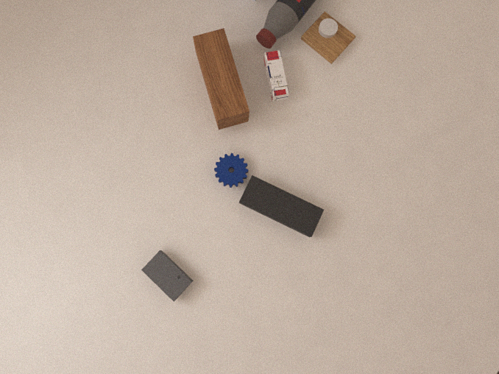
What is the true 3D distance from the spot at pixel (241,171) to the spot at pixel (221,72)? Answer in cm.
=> 14.9 cm
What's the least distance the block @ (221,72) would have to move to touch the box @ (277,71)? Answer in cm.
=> 4.5 cm
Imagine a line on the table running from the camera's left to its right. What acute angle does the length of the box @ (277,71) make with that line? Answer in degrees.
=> 80°
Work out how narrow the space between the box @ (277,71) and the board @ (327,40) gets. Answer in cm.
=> 4.8 cm
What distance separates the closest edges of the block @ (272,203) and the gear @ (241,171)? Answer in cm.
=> 0.6 cm
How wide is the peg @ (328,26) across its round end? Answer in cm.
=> 2.9 cm
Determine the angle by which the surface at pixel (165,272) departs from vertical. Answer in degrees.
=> 90°
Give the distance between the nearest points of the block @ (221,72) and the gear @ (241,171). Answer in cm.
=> 4.3 cm
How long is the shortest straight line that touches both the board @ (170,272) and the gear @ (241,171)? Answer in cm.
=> 13.2 cm
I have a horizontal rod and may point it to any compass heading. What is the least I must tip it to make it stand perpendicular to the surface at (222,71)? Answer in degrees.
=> 90°
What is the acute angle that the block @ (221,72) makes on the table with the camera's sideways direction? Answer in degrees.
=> 74°
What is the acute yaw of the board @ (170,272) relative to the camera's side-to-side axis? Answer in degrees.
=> 42°
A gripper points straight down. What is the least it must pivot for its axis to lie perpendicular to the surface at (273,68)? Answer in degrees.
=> 0°
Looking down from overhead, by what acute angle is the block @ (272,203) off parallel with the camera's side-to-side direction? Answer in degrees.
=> 26°
